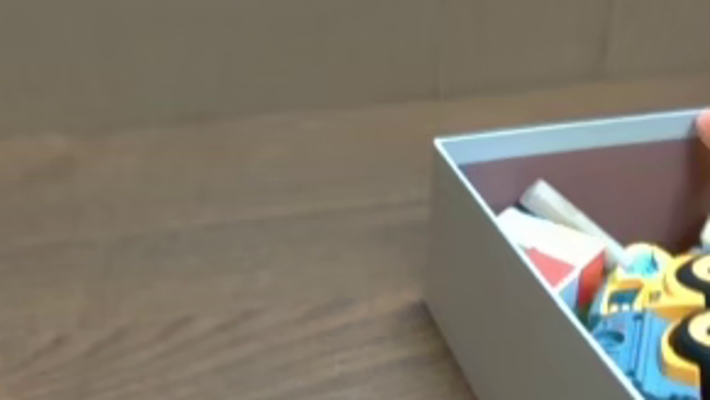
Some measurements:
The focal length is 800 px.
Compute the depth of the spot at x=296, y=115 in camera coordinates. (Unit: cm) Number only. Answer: 61.6
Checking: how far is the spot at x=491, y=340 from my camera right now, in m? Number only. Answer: 0.326
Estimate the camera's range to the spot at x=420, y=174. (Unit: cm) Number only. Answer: 53.2
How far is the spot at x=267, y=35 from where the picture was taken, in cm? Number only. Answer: 59.1
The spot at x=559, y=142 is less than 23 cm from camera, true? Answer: No
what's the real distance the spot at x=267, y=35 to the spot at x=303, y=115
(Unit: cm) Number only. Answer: 6.8
